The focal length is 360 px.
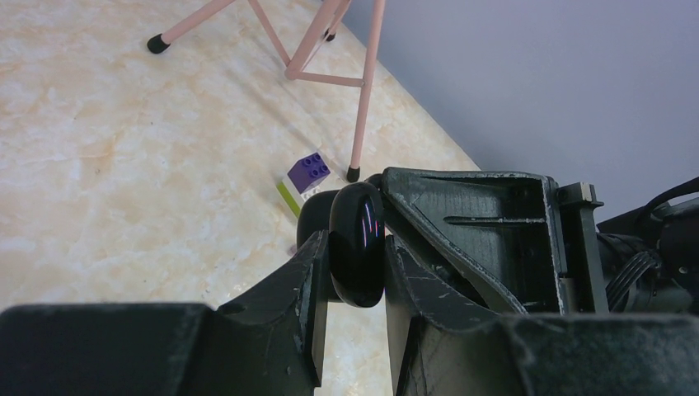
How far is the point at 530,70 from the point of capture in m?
0.667

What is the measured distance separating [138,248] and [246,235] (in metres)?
0.115

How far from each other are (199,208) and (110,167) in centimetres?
10.1

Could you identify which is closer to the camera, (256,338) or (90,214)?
(256,338)

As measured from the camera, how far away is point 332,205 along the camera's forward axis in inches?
5.88

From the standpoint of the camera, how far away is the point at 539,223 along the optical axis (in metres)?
0.168

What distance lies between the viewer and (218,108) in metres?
0.492

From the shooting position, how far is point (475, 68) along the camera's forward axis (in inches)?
28.10

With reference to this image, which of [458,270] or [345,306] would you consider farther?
[345,306]

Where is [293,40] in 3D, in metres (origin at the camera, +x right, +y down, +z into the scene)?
(-0.110, -0.282, 0.637)

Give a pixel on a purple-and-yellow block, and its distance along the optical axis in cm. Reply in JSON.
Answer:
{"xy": [307, 176], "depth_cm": 43.0}

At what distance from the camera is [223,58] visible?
0.535 meters

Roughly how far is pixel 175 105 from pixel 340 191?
0.401m

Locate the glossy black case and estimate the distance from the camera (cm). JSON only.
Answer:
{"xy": [358, 239], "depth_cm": 13.7}

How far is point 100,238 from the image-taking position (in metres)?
0.353

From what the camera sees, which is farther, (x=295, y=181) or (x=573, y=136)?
(x=573, y=136)

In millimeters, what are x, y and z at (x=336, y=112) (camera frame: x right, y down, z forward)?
(-32, -147, 613)

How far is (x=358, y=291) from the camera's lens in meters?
0.138
